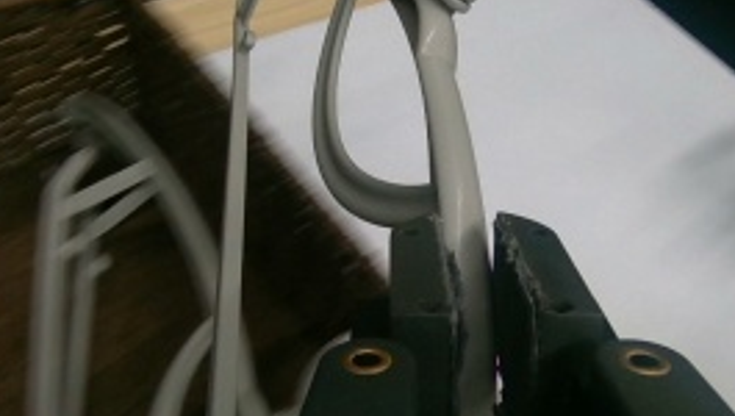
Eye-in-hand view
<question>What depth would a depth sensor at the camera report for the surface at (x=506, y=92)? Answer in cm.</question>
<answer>55 centimetres</answer>
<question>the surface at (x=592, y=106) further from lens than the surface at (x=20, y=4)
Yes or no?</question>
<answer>Yes</answer>
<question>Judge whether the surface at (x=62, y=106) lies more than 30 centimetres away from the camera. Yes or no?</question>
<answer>Yes</answer>
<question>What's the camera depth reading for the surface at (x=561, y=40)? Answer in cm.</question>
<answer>61 centimetres</answer>
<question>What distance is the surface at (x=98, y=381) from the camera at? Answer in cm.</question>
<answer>33 centimetres</answer>
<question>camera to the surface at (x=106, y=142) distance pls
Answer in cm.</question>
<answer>40 centimetres</answer>
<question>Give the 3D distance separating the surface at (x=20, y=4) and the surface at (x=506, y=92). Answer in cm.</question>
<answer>38 centimetres</answer>
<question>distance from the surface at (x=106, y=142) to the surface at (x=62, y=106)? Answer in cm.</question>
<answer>3 centimetres</answer>
